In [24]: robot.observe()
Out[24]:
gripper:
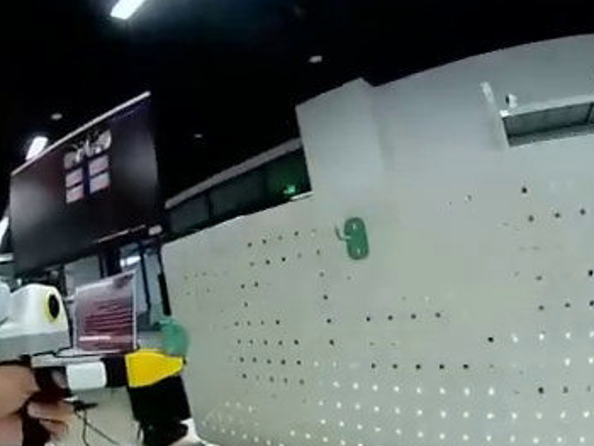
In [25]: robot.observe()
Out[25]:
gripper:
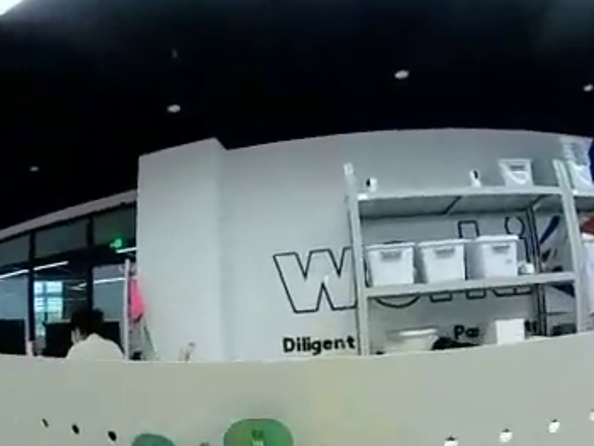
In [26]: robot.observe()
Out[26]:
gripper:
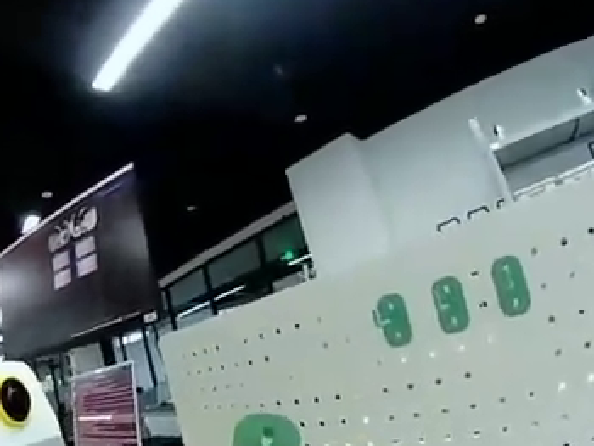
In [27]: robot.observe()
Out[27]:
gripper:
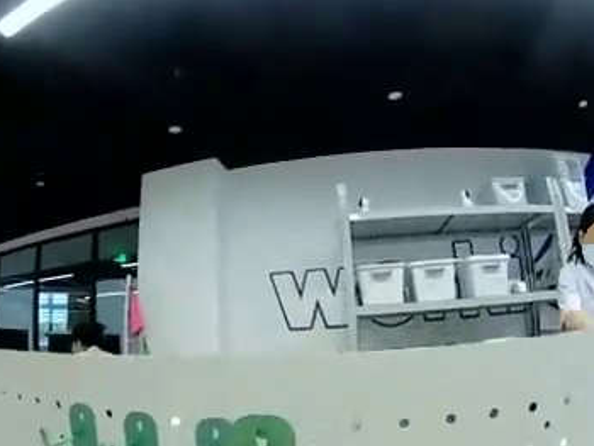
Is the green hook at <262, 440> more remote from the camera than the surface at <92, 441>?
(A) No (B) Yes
A
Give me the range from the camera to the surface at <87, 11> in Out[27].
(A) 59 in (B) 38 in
A
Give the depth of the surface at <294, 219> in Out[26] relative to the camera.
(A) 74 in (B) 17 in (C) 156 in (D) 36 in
C
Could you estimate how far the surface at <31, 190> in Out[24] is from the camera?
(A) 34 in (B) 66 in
A
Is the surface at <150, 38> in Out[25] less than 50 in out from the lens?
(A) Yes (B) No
B
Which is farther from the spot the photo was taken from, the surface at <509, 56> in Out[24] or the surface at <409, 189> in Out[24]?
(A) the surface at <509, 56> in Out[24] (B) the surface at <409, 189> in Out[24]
A
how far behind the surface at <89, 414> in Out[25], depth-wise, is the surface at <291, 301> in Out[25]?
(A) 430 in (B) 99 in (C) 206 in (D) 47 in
B
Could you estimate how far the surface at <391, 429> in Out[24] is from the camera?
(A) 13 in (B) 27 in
A
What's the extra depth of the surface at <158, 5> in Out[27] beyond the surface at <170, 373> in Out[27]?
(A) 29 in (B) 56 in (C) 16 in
B
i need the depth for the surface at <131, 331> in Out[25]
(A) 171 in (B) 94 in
B
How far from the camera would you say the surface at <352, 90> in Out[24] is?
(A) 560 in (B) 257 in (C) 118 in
C
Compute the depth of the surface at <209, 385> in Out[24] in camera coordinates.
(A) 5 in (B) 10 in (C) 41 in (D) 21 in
D
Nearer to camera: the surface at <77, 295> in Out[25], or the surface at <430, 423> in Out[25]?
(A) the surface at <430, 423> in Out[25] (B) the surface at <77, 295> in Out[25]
A
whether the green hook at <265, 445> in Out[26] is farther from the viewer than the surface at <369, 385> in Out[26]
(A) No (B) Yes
A
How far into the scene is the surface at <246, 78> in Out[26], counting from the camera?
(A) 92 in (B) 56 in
A
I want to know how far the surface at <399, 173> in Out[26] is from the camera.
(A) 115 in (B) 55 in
A
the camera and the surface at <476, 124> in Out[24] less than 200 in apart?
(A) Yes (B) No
A
